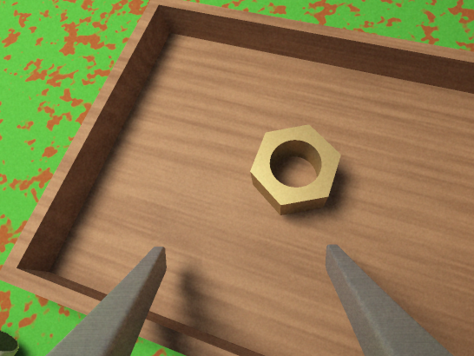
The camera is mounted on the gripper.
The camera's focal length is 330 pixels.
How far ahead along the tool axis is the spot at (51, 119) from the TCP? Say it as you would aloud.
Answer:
Eight centimetres.
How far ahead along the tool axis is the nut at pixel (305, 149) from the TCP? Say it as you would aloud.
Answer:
Three centimetres.
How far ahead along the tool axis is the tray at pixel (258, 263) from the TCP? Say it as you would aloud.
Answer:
One centimetre.
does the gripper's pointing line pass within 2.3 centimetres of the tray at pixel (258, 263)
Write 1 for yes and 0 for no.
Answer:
1
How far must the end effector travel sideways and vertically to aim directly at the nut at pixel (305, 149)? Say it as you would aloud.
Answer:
Right three centimetres / up four centimetres.
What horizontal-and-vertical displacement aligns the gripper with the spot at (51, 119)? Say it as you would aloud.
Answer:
Left twelve centimetres / up five centimetres.
